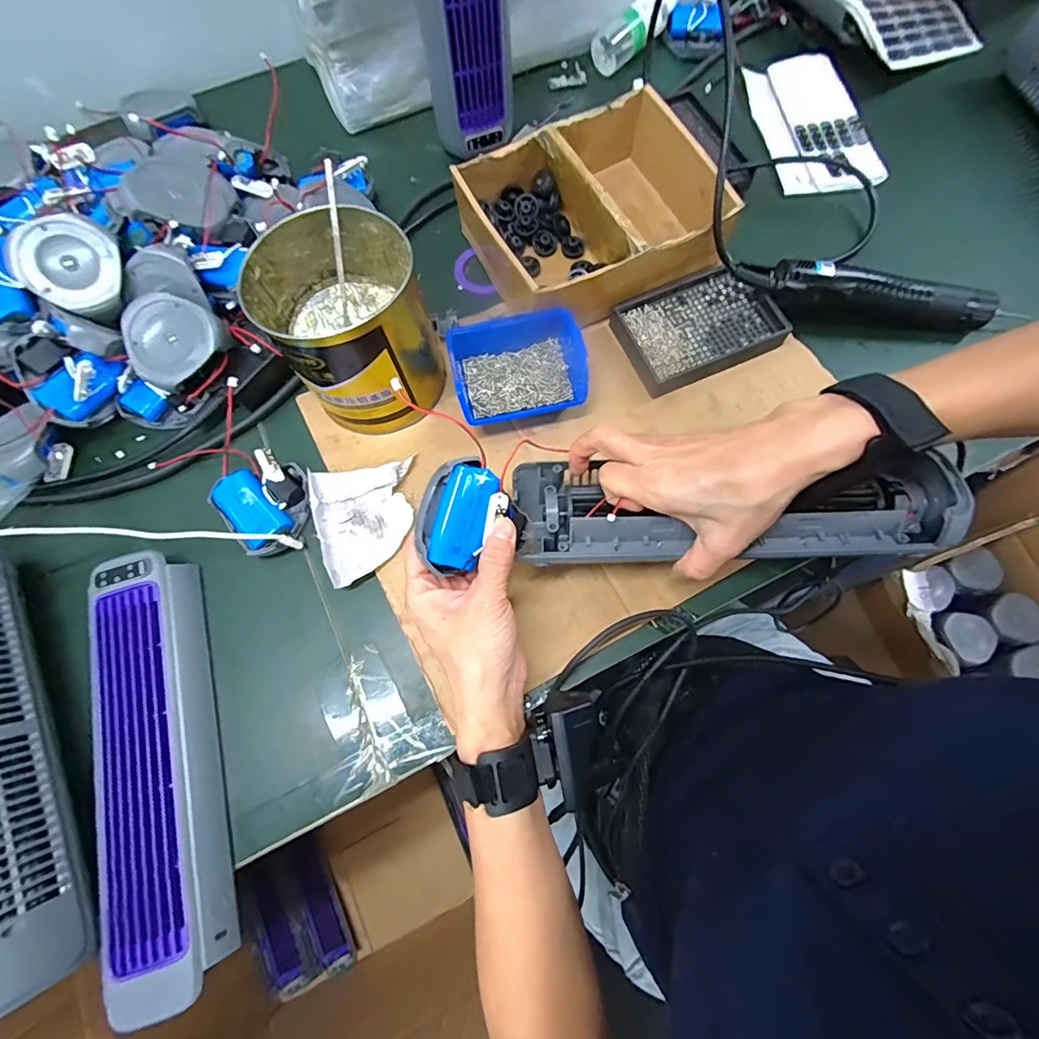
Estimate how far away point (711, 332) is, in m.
0.43
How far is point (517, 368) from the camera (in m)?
0.40
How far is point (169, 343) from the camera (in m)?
0.41
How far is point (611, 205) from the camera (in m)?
0.42
